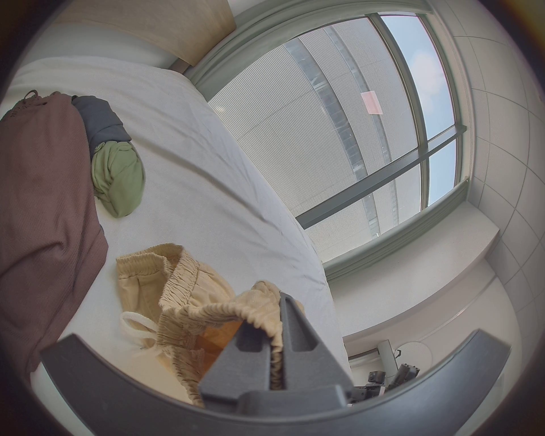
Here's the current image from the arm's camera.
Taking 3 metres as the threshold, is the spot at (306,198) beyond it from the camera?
No

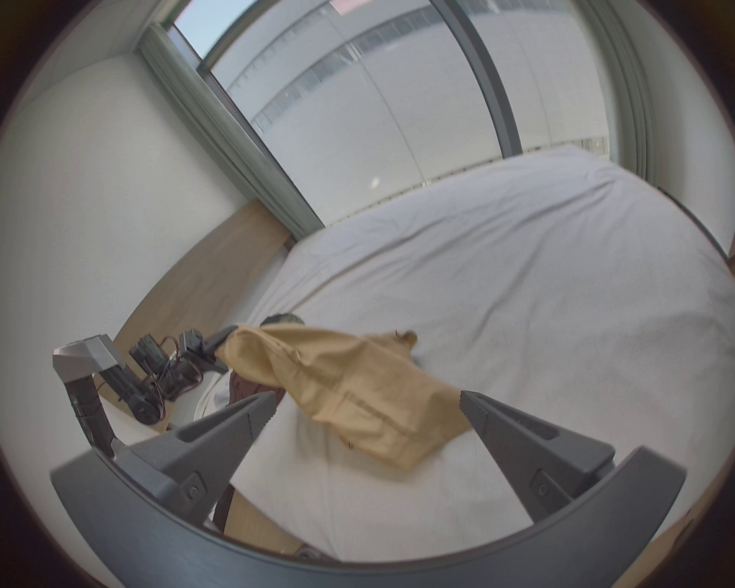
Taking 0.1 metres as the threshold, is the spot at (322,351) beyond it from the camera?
Yes

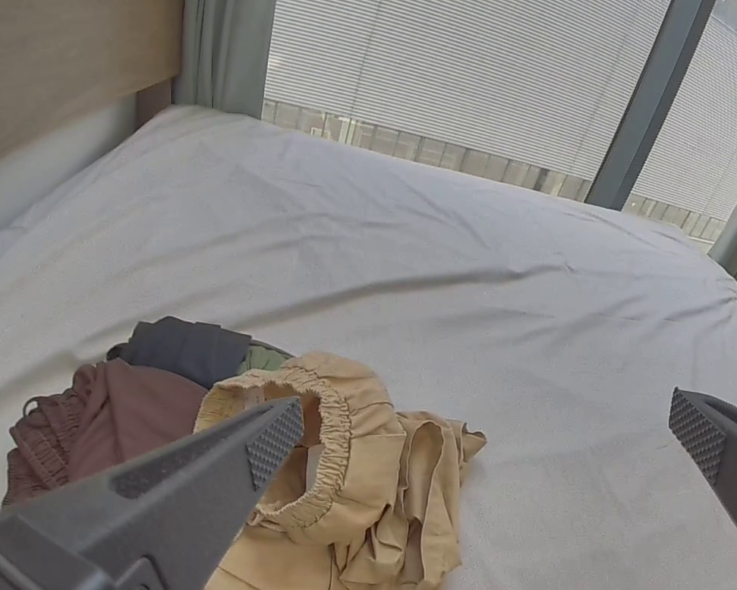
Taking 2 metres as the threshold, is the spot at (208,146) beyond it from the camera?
No

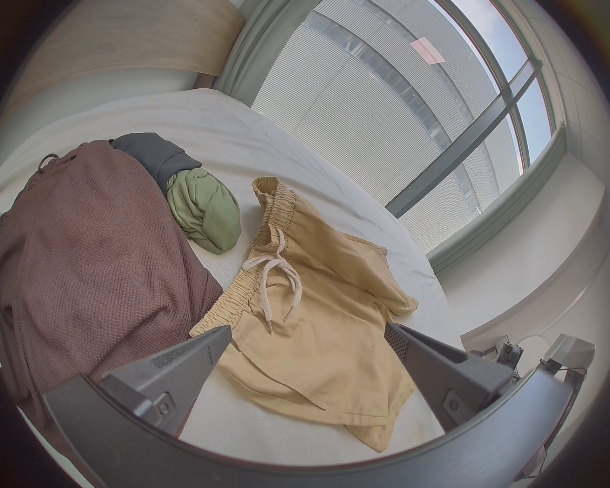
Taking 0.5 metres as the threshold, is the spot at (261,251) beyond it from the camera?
No

